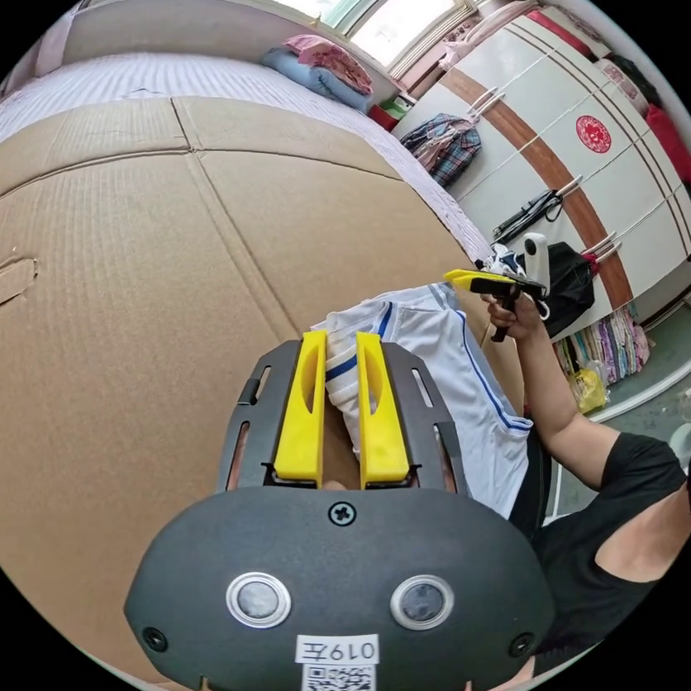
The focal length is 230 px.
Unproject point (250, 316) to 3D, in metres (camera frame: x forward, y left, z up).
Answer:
(0.206, 0.089, 0.026)

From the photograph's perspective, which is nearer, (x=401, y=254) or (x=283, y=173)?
(x=283, y=173)

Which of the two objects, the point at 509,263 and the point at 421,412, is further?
the point at 509,263

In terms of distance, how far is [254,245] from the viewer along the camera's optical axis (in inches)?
9.40

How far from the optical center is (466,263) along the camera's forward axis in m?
0.660

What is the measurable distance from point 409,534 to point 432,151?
2.404 m

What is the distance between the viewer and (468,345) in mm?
388

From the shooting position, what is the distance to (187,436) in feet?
0.456

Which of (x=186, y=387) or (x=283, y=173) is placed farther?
(x=283, y=173)

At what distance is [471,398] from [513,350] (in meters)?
0.488

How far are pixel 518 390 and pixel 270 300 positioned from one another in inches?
28.16

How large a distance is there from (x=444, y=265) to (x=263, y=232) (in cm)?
44.7

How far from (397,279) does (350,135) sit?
0.713m

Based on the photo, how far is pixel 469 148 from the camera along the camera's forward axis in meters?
1.401

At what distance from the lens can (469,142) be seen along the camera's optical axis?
4.512 ft

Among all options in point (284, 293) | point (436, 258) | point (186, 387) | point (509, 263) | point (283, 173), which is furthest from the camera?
point (509, 263)

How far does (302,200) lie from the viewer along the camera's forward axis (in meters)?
0.316

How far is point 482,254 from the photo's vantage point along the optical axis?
97.7 cm

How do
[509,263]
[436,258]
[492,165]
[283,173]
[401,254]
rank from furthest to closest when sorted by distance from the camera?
[492,165], [509,263], [436,258], [401,254], [283,173]

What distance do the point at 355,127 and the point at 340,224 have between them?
1063 millimetres

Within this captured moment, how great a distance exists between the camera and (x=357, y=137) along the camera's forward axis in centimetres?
67.7

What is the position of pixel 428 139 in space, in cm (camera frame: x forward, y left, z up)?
(150.4, -77.2, 182.8)

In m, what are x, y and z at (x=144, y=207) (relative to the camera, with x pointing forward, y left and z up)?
(0.167, 0.221, 0.149)
